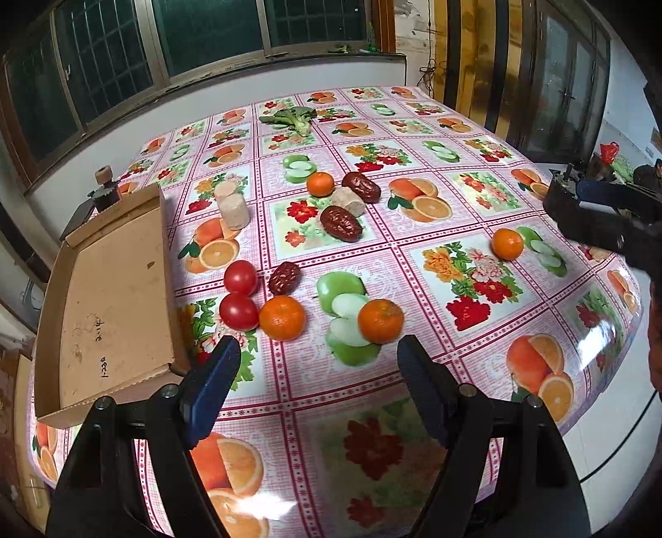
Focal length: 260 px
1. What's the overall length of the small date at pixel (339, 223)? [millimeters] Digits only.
45
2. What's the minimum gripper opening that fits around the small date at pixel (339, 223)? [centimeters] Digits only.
2.8
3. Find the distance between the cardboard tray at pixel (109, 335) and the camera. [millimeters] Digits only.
192
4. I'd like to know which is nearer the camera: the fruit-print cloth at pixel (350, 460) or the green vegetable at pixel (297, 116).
fruit-print cloth
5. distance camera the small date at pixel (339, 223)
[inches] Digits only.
9.4
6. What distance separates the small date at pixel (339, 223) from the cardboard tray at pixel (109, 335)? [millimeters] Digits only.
266
